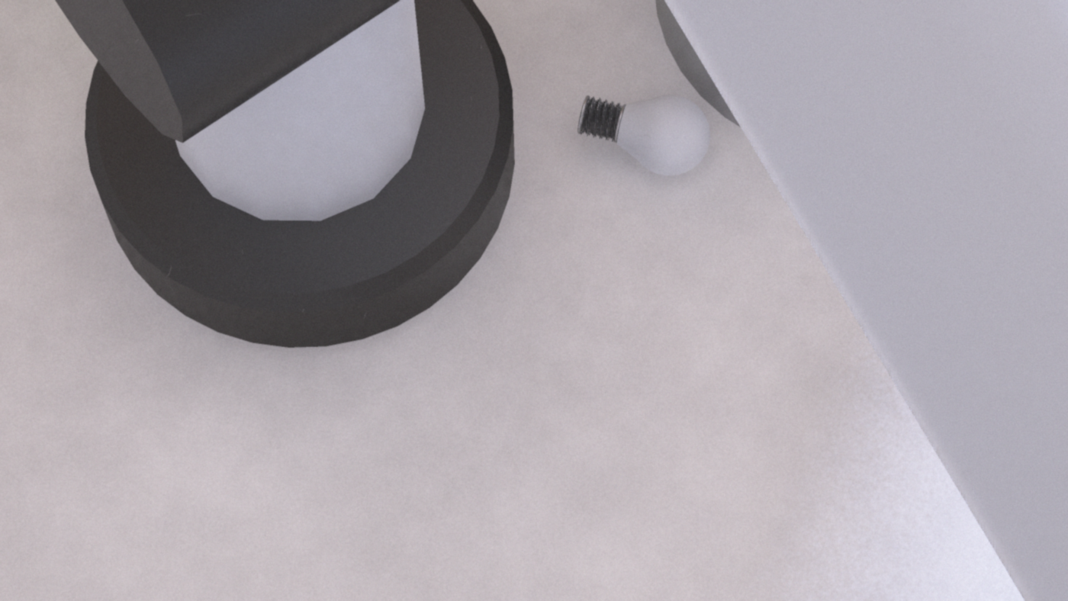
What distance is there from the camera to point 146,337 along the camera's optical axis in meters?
0.740

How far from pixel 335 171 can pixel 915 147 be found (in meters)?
0.460

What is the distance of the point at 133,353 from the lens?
73.9 cm

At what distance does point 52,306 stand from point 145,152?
0.056 meters

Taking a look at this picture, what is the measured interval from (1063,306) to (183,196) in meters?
0.503

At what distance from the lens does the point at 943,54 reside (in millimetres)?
237

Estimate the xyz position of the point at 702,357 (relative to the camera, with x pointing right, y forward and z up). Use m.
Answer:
(0.048, 0.737, -0.016)

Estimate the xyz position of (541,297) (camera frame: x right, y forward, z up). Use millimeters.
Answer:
(2, 744, 1)

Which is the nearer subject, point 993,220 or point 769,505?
point 993,220

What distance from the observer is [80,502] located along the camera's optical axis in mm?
722

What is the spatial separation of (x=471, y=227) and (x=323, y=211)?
4.2 cm

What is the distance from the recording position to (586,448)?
0.727m

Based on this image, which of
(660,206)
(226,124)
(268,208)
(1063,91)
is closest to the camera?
(1063,91)

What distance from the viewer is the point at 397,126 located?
698mm

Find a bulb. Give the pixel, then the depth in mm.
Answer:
[651, 130], 740 mm

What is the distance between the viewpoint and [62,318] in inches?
29.25

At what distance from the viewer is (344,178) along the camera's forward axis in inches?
27.49

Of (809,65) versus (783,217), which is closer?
(809,65)
